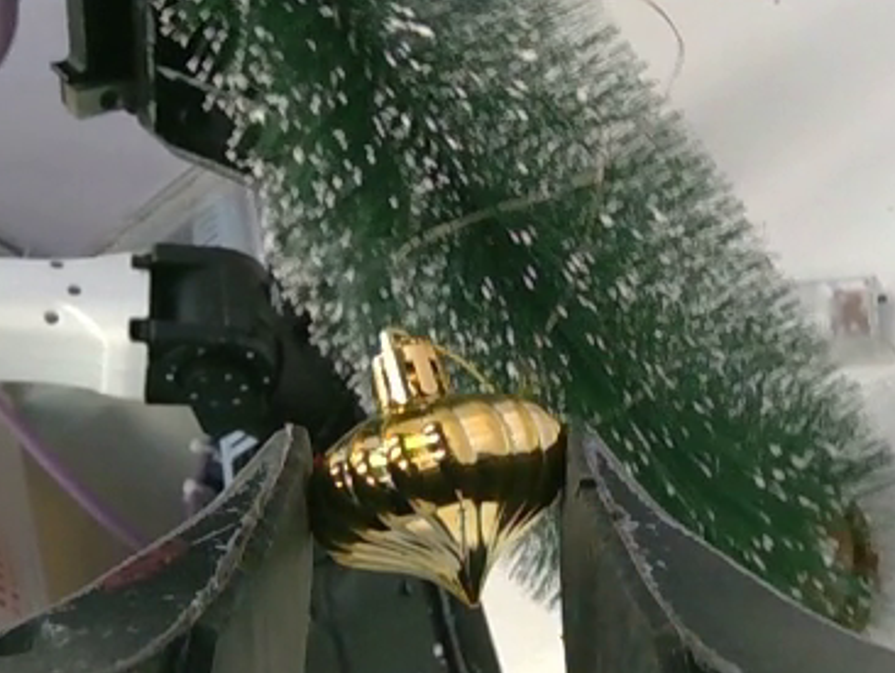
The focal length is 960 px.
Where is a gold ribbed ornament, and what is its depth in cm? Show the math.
Pixel: (434, 485)
Endpoints: (348, 433), (528, 527)
Size in pixels = √((528 − 348)² + (527 − 433)²) = 203 px
Real size ≈ 2.9 cm
Distance = focal length × real size ÷ size in pixels = 960 × 2.9 ÷ 203 = 13.7 cm
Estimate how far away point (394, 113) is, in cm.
19.1
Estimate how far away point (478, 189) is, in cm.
20.0
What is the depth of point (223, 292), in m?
0.515
